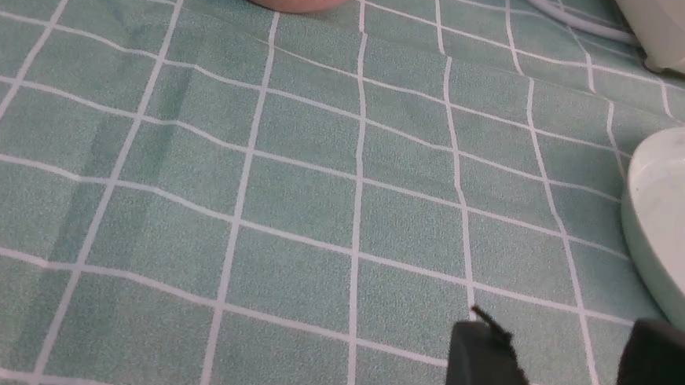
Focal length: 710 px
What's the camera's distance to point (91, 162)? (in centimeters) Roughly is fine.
Depth: 24 centimeters.
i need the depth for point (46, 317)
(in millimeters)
About 197 millimeters.
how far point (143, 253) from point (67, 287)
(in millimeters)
Looks like 27 millimeters.
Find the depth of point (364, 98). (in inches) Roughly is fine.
It's 13 inches away.
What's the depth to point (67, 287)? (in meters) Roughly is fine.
That's 0.21 meters.
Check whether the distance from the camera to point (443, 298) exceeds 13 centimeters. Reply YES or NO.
YES
